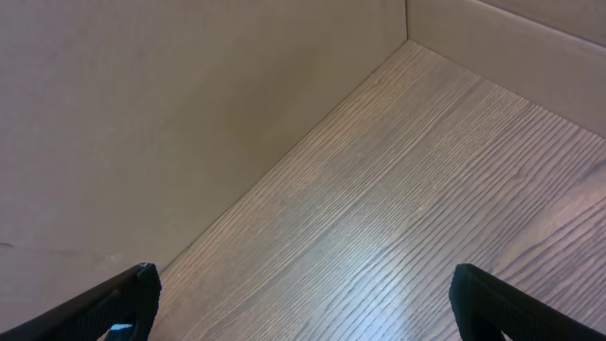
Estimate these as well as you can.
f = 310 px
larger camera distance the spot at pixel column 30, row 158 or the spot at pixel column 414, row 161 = spot at pixel column 414, row 161
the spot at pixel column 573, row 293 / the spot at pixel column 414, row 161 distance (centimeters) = 26.4
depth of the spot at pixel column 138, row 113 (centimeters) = 36.5
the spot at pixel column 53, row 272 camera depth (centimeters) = 43.6
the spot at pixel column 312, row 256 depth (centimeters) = 51.0
